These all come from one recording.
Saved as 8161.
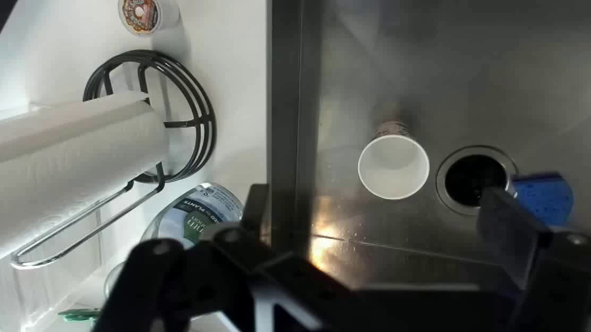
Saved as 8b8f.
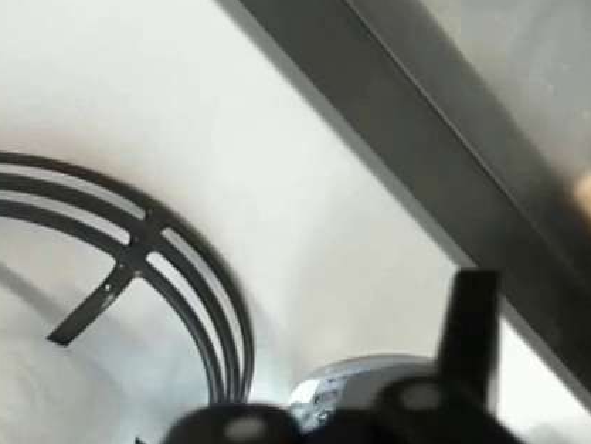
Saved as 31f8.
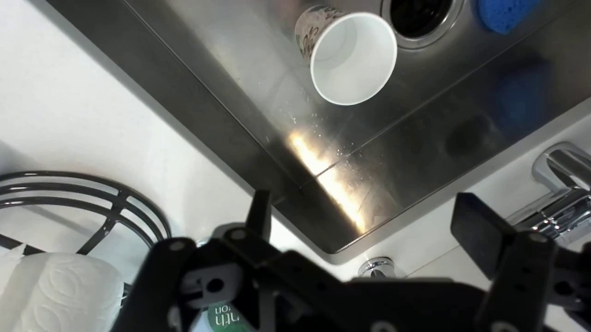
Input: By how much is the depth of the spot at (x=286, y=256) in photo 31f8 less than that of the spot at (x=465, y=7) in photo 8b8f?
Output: 16.6 inches
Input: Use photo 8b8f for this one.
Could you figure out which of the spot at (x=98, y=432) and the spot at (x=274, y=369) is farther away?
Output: the spot at (x=274, y=369)
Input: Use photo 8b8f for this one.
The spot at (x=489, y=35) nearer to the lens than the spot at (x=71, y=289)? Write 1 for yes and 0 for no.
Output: 0
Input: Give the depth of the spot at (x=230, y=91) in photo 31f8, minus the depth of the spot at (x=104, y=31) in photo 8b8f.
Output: 2.8 inches
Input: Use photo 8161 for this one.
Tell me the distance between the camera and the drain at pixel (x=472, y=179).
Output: 23.6 inches
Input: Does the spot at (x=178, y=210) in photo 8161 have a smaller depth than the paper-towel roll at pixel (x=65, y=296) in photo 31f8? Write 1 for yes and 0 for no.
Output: 0
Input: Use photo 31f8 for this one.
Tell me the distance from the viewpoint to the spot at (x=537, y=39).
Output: 19.4 inches
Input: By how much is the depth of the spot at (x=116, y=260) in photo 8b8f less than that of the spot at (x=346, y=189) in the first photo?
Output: 11.1 inches
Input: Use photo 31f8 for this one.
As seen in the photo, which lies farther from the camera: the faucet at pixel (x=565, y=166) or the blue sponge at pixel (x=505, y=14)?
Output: the blue sponge
